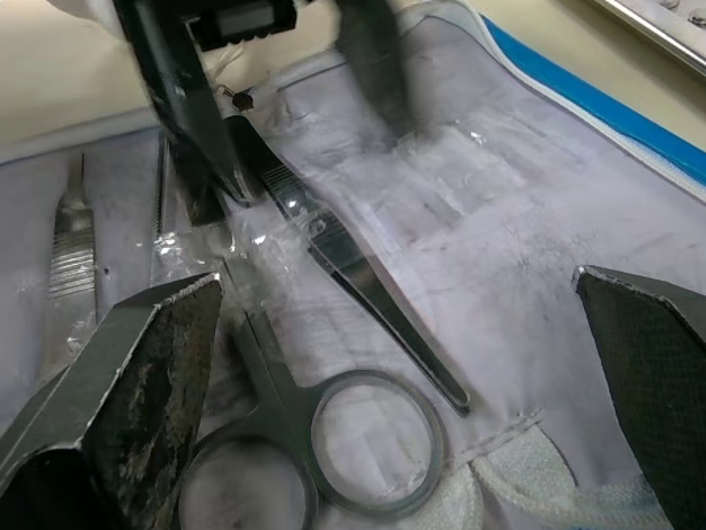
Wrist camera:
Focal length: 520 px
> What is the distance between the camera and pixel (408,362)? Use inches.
Around 3.5 inches
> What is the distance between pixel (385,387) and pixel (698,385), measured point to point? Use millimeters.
Around 45 millimeters
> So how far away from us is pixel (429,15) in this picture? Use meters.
Around 0.157 meters
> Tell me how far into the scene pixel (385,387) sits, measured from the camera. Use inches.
Around 3.4 inches
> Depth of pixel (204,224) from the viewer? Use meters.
Around 0.112 meters
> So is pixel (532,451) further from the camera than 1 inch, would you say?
Yep
